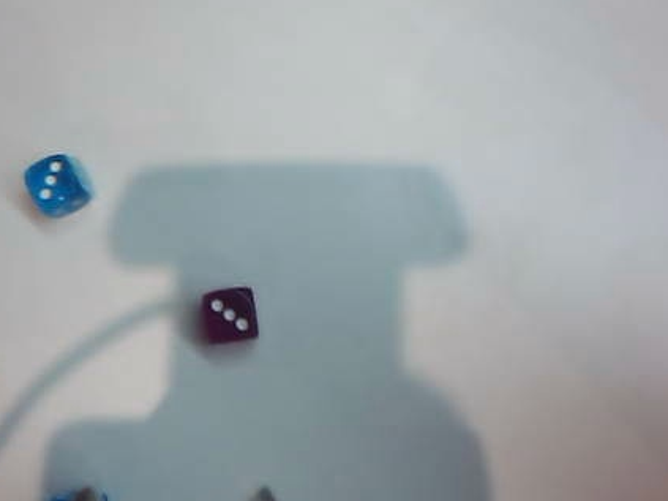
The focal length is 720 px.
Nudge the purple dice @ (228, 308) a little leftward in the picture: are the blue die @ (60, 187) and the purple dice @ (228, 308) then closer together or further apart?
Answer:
Closer together.
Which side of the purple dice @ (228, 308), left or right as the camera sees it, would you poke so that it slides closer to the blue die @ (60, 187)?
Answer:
Right.
